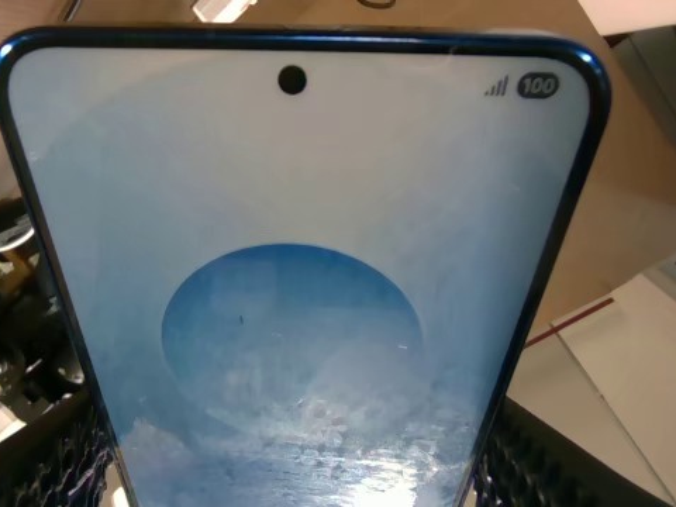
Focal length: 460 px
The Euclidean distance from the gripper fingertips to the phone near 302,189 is 5 centimetres.
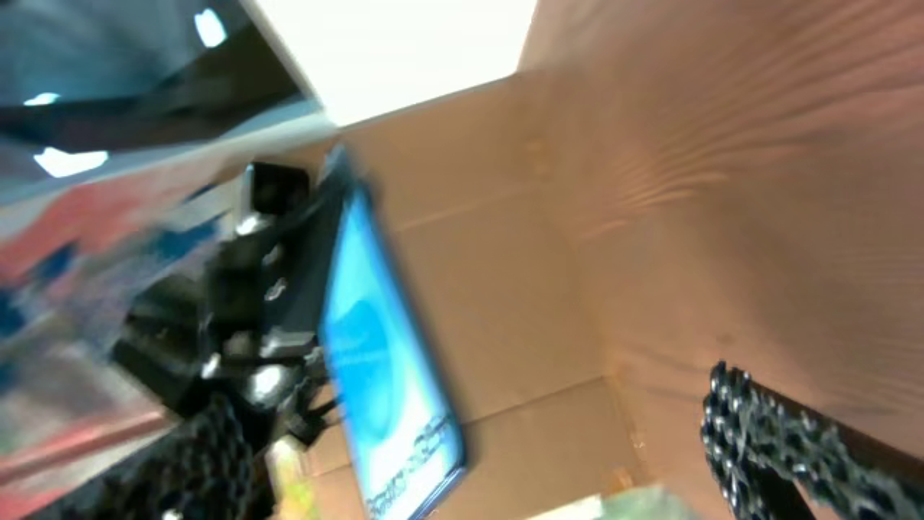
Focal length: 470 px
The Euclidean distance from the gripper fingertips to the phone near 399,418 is 6 centimetres.
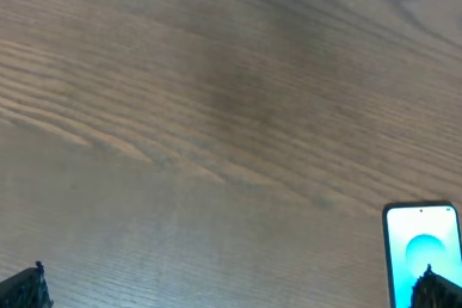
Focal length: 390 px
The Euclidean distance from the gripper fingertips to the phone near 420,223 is 34 centimetres.
